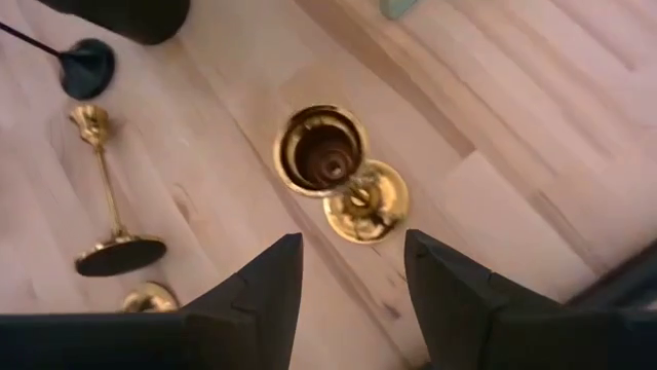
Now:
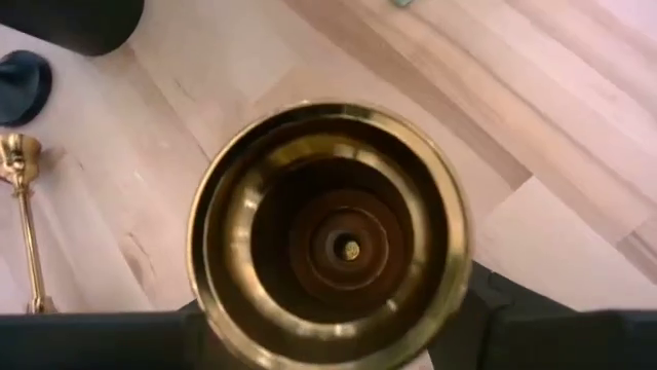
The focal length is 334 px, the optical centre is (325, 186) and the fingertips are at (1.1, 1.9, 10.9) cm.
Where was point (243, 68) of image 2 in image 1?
[269, 60]
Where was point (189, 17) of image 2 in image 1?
[227, 16]
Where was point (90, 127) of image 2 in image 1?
[147, 102]
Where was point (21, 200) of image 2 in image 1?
[99, 157]
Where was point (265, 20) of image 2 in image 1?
[287, 22]
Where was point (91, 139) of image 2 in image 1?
[148, 111]
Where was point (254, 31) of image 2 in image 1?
[278, 30]
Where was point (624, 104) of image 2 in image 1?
[543, 100]
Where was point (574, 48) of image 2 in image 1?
[515, 59]
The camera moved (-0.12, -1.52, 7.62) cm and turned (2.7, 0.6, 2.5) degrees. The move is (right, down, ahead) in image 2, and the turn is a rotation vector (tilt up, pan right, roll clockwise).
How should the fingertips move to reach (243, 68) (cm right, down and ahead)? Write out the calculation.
In image 1: (269, 60)
Lens distortion: small
Corrected for the turn = (269, 60) rotated by (-2.7, -0.6, -2.5) degrees = (261, 80)
Shift in x = 261 - 243 = 18 px
Pixels from centre = 261 - 325 = -64 px
Depth = (focal length * move right - pixels from centre * move ahead) / shift = (334 * (-0.12) - (-64) * 7.62) / 18 = (-40.08 - (-487.68)) / 18 = 447.6 / 18 = 24.9 cm
Right of the camera = (x - centre x) * depth / focal length = (243 - 325) * 24.9 / 334 = -6.1 cm
Down from the camera = (y - centre y) * depth / focal length = (68 - 186) * 24.9 / 334 = -8.8 cm
Offset = (right, down, depth) - fingertips = (-6.1, -8.8, 24.9) - (1.1, 1.9, 10.9) = (-7.2, -10.7, 14.0) cm
Is that point where the fingertips would close? no
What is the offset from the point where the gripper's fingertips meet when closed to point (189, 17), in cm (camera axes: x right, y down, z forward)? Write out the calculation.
In image 1: (227, 16)
Lens distortion: small
Corrected for the turn = (227, 16) rotated by (-2.7, -0.6, -2.5) degrees = (219, 39)
Shift in x = 219 - 189 = 30 px
Pixels from centre = 219 - 325 = -106 px
Depth = (focal length * move right - pixels from centre * move ahead) / shift = (334 * (-0.12) - (-106) * 7.62) / 30 = (-40.08 - (-807.72)) / 30 = 767.64 / 30 = 25.6 cm
Right of the camera ~ -10.6 cm
Down from the camera ~ -13.1 cm
Offset = (right, down, depth) - fingertips = (-10.6, -13.1, 25.6) - (1.1, 1.9, 10.9) = (-11.7, -15.0, 14.7) cm
Is that point where the fingertips would close? no
